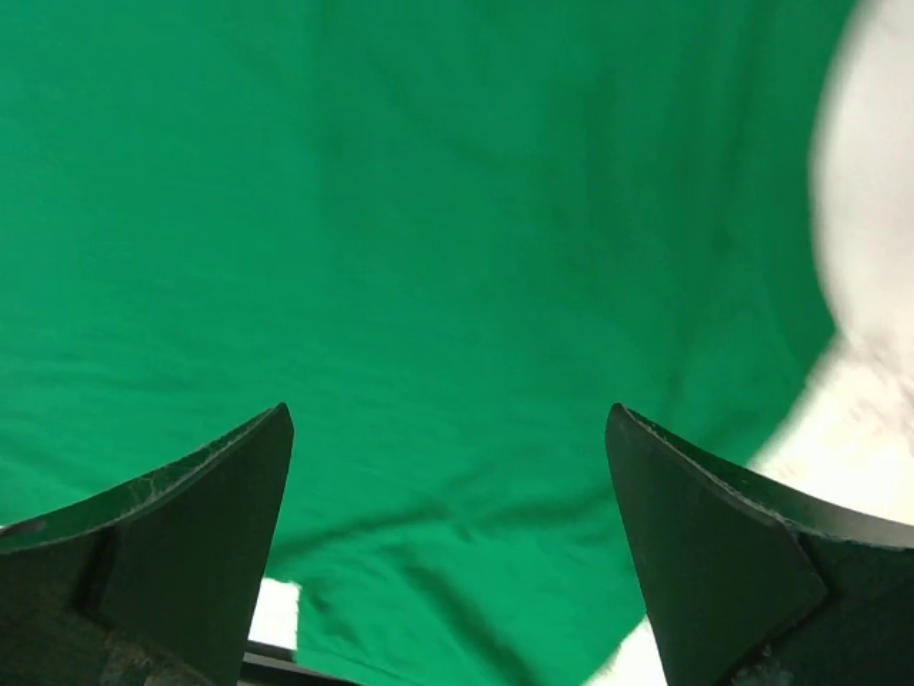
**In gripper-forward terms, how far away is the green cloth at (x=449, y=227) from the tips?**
10.8 cm.

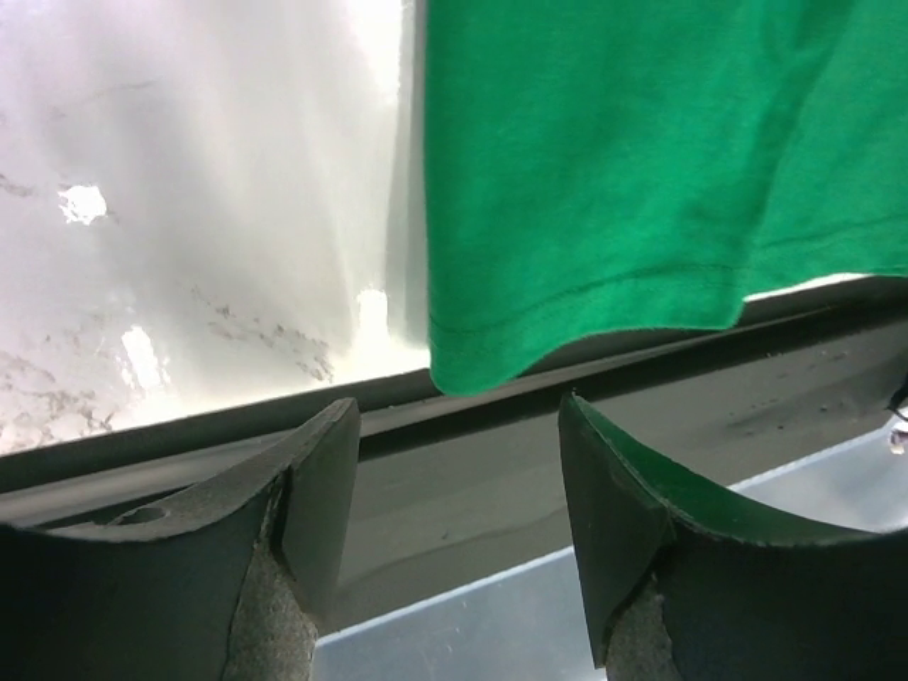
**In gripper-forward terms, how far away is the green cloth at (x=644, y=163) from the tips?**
4.6 cm.

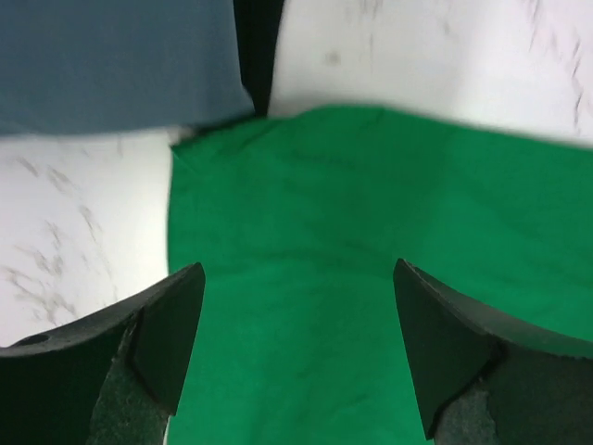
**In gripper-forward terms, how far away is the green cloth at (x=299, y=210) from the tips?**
8.8 cm.

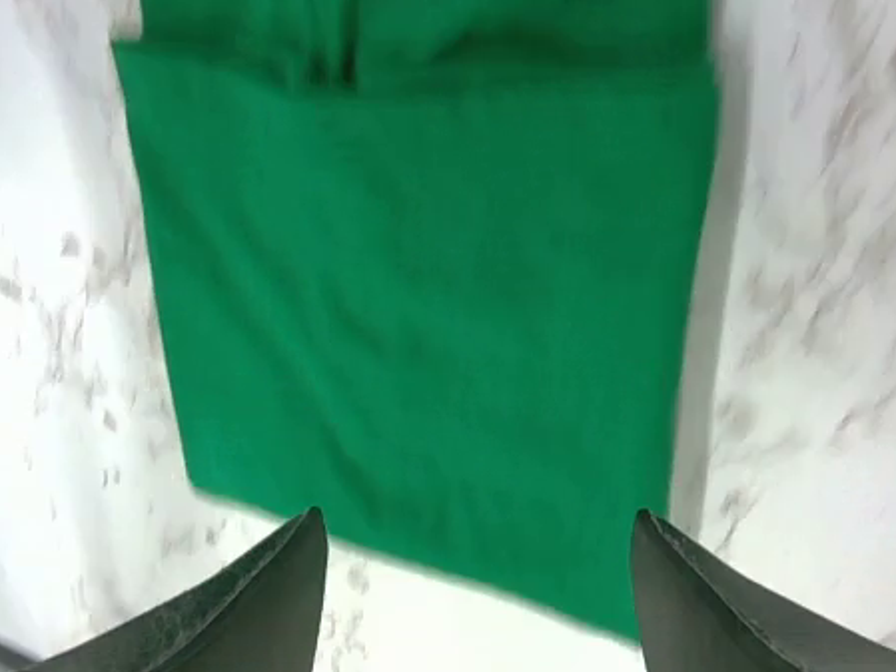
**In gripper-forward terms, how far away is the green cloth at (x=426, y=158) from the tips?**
14.6 cm.

